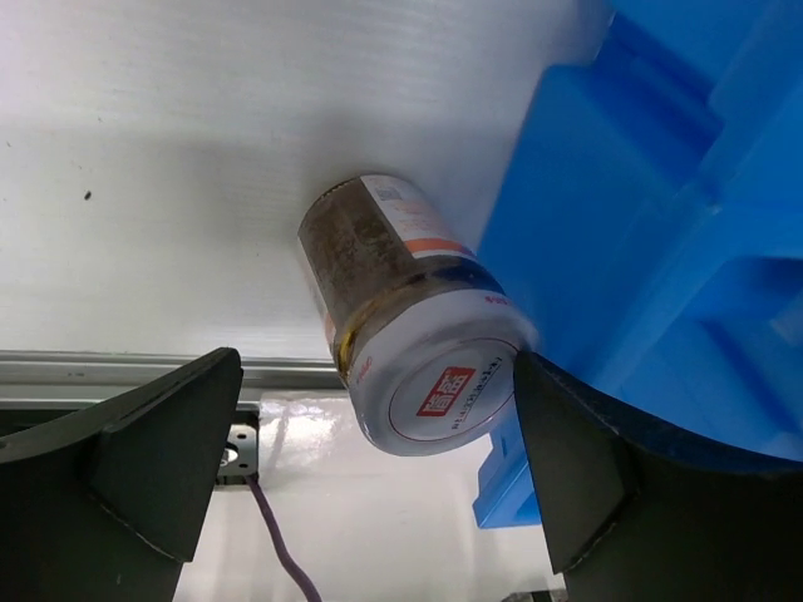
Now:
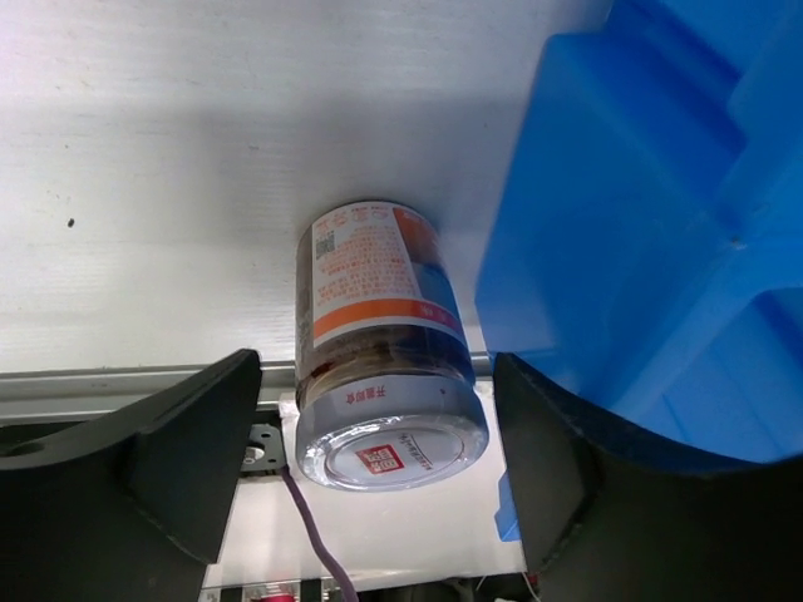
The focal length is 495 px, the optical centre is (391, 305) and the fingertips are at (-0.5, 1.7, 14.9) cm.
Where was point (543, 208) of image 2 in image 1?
[536, 212]
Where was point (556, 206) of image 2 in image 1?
[549, 208]
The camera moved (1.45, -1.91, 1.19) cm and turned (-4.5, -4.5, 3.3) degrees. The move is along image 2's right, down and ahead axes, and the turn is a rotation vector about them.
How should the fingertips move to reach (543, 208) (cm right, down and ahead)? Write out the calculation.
Same point in image 1: (536, 212)
Lens distortion: small
Without the rotation = (536, 212) rotated by (4.5, 4.5, -3.3) degrees = (575, 158)
Parallax in y = 158 − 208 = -50 px
Pixels from centre = 158 − 305 = -147 px
Depth = (focal length × move down − pixels from centre × move ahead) / parallax = (495 × (-1.91) − (-147) × 1.19) / (-50) = (-945.45 − (-174.93)) / (-50) = -770.52 / (-50) = 15.4 cm
Right of the camera = (x − centre x) × depth / focal length = (543 − 391) × 15.4 / 495 = 4.7 cm
Down from the camera = (y − centre y) × depth / focal length = (208 − 305) × 15.4 / 495 = -3.0 cm
Offset = (right, down, depth) − fingertips = (4.7, -3.0, 15.4) − (-0.5, 1.7, 14.9) = (5.2, -4.7, 0.5) cm
Between the fingers? no
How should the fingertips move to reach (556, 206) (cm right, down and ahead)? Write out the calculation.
Same point in image 1: (549, 208)
Lens distortion: small
Without the rotation = (549, 208) rotated by (4.5, 4.5, -3.3) degrees = (589, 153)
Parallax in y = 153 − 206 = -53 px
Pixels from centre = 153 − 305 = -152 px
Depth = (focal length × move down − pixels from centre × move ahead) / parallax = (495 × (-1.91) − (-152) × 1.19) / (-53) = (-945.45 − (-180.88)) / (-53) = -764.57 / (-53) = 14.4 cm
Right of the camera = (x − centre x) × depth / focal length = (556 − 391) × 14.4 / 495 = 4.8 cm
Down from the camera = (y − centre y) × depth / focal length = (206 − 305) × 14.4 / 495 = -2.9 cm
Offset = (right, down, depth) − fingertips = (4.8, -2.9, 14.4) − (-0.5, 1.7, 14.9) = (5.3, -4.6, -0.5) cm
Between the fingers? no
